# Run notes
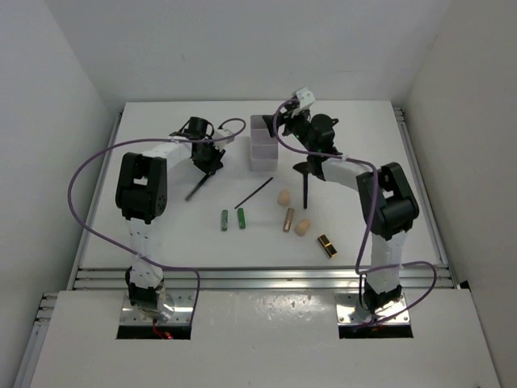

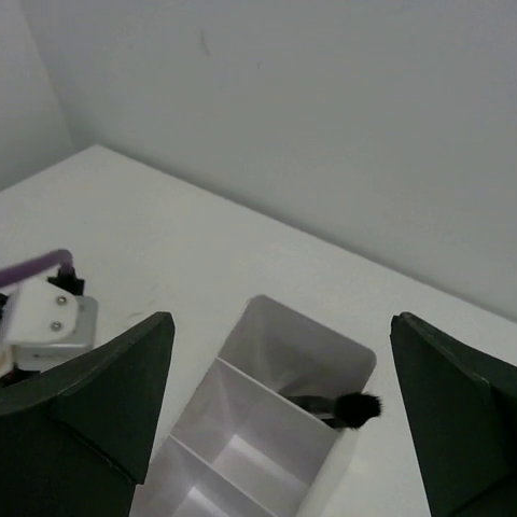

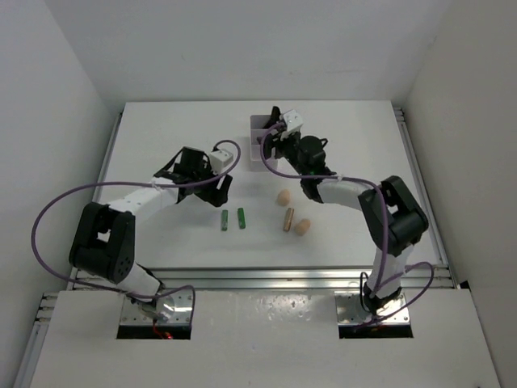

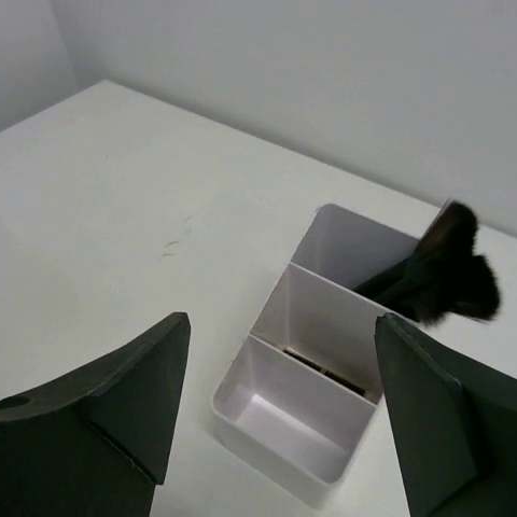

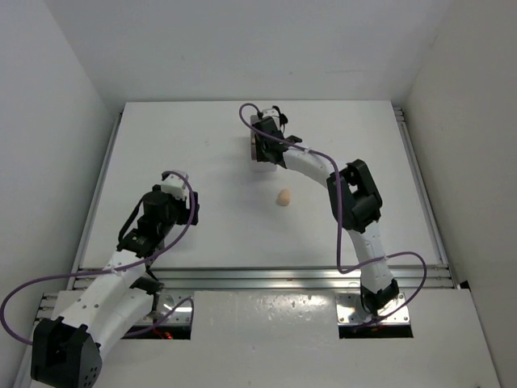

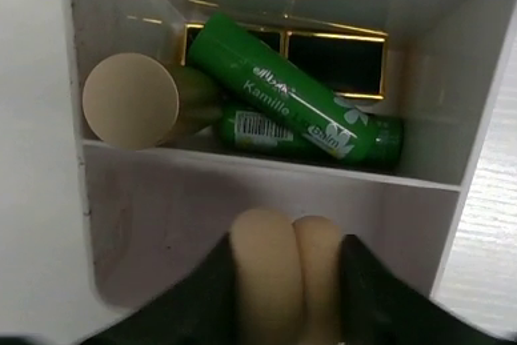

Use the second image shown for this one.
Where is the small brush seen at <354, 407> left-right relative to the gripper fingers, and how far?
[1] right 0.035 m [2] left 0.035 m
1
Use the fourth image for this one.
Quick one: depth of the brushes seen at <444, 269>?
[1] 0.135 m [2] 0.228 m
2
